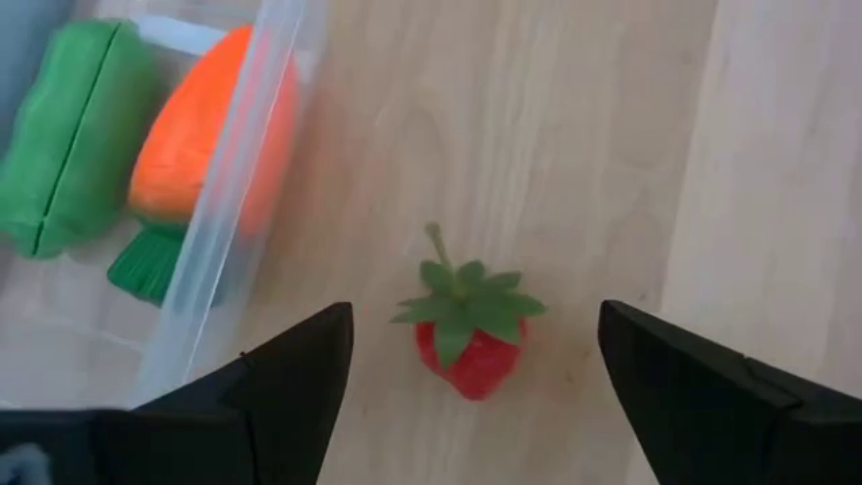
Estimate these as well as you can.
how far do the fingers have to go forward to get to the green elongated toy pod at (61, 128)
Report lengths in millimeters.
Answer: around 48 millimeters
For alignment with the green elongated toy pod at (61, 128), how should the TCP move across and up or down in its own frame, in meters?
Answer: left: 0.131 meters, up: 0.042 meters
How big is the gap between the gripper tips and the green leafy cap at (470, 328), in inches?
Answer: around 0.2 inches
